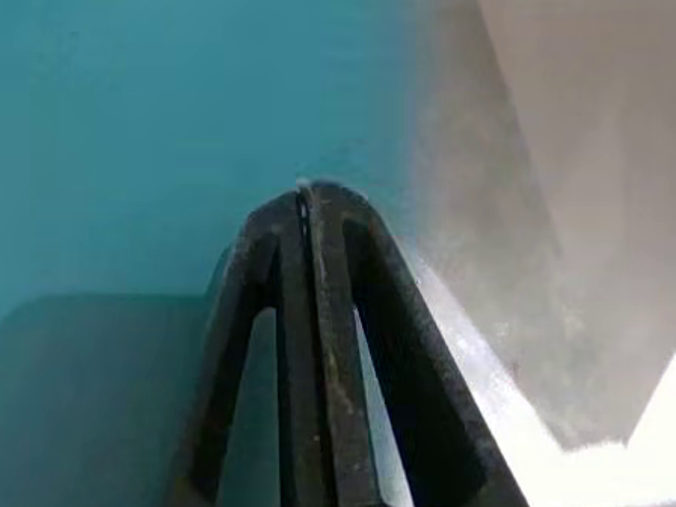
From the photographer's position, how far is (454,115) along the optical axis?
0.926 metres

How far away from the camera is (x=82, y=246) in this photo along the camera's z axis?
0.164m

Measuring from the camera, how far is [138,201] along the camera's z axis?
0.168 meters

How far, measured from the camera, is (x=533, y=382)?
30.87 inches

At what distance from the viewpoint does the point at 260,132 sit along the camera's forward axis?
173 millimetres

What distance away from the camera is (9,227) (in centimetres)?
16.7

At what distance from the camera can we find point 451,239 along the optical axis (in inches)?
33.56

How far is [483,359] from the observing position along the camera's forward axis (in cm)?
79.5

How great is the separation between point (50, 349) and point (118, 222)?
0.026 metres

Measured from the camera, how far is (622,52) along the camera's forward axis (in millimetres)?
628

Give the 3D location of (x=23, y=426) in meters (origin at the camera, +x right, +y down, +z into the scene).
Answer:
(-0.050, 0.027, 0.148)

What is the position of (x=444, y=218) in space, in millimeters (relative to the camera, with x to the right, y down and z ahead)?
(86, -29, 831)

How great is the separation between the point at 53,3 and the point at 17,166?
0.037 meters

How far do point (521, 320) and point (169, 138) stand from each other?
0.668m

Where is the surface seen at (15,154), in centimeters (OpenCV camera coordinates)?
(-6.0, -1.8, 17.4)
